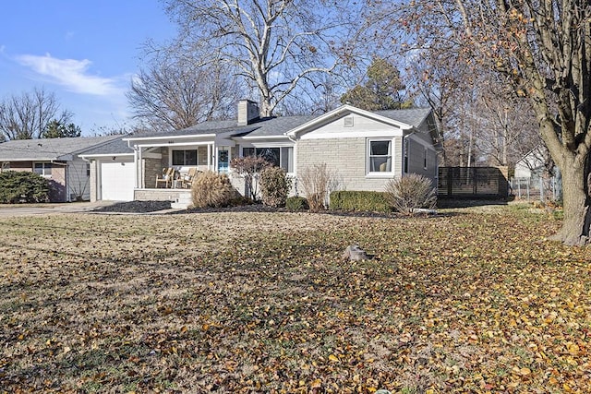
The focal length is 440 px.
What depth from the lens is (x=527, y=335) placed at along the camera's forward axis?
3.94 meters

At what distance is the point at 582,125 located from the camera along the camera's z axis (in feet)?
25.7

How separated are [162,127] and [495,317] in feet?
115

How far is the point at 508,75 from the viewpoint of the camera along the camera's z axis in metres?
7.90

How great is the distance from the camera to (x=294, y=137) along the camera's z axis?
17.3m

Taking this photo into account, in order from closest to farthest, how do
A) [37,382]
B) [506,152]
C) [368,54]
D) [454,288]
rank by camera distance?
[37,382] < [454,288] < [368,54] < [506,152]

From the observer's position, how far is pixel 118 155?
2180 cm

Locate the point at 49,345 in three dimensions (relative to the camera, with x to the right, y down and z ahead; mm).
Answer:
(-2089, 1262, 3740)

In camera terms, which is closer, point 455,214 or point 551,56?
point 551,56

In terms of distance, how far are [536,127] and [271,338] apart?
1990cm

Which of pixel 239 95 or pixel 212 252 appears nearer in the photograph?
pixel 212 252

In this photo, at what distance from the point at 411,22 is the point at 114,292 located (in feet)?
21.9

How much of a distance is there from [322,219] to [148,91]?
27760mm

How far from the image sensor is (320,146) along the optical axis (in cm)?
1691

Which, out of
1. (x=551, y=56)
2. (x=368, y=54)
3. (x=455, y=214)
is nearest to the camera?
(x=551, y=56)

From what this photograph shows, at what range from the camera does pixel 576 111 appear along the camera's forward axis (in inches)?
307

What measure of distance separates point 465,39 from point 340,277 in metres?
4.59

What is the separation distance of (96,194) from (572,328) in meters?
22.8

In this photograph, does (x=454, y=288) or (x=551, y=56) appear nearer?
(x=454, y=288)

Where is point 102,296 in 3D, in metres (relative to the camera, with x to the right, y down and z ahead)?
(-2.24, 1.16, 5.11)

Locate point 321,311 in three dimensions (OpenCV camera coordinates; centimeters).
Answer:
(28, 120, 464)

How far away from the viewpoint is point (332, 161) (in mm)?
16672

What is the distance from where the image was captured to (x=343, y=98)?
25.9 meters
